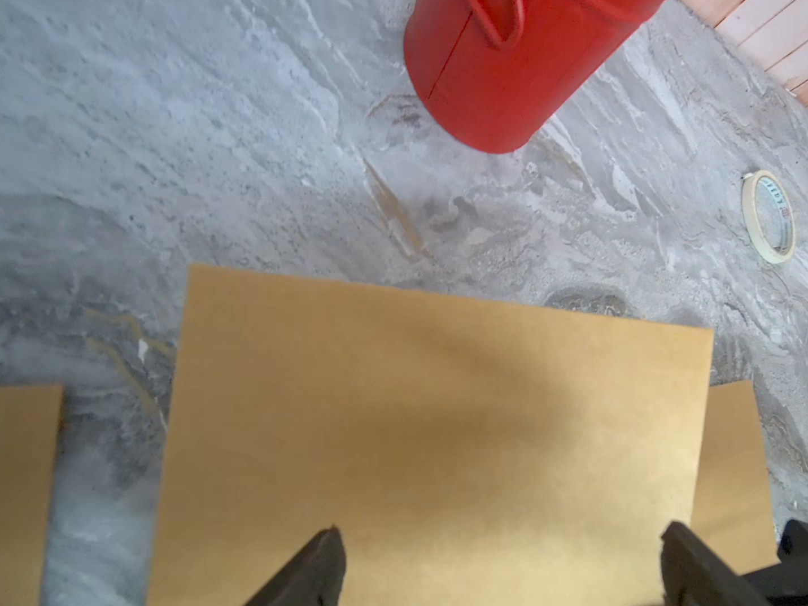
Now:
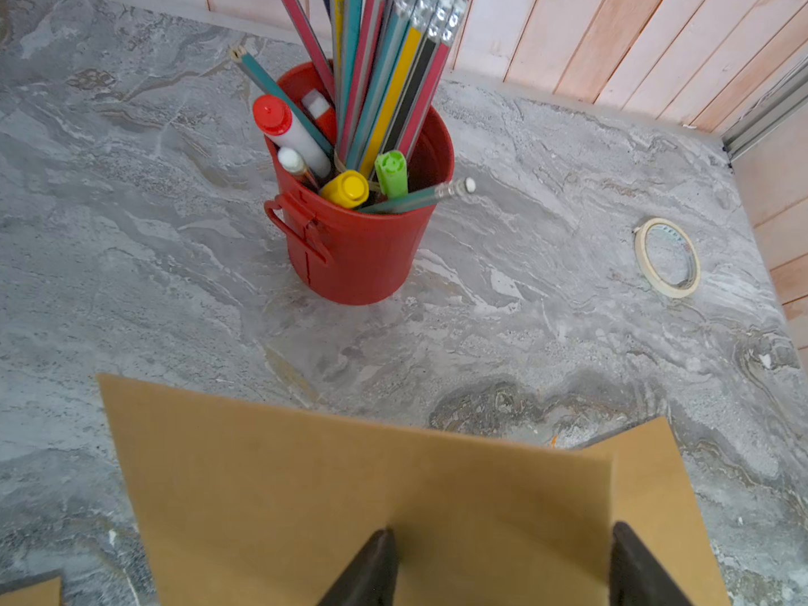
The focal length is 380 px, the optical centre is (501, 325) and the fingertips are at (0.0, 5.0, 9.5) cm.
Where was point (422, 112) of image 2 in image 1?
out of view
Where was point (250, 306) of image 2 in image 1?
[352, 101]
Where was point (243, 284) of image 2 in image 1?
[345, 69]
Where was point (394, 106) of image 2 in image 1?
out of view
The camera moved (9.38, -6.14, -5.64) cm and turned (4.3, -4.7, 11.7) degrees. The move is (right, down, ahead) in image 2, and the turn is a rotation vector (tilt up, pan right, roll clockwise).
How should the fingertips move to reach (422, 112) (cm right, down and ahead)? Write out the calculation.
Match in image 1: out of view, so can't triangulate
Estimated depth ≈ 19.7 cm
Right of the camera ≈ -4.1 cm
Down from the camera ≈ -10.3 cm
From the fingertips = (right, down, depth) - fingertips = (-4.1, -10.3, 19.7) - (0.0, 5.0, 9.5) = (-4.1, -15.3, 10.2) cm
Between the fingers? no
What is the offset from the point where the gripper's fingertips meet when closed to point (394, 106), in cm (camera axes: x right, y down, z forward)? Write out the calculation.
Match in image 1: out of view, so can't triangulate
Estimated depth ≈ 18.7 cm
Right of the camera ≈ -5.3 cm
Down from the camera ≈ -10.1 cm
From the fingertips = (right, down, depth) - fingertips = (-5.3, -10.1, 18.7) - (0.0, 5.0, 9.5) = (-5.3, -15.1, 9.2) cm
Between the fingers? no
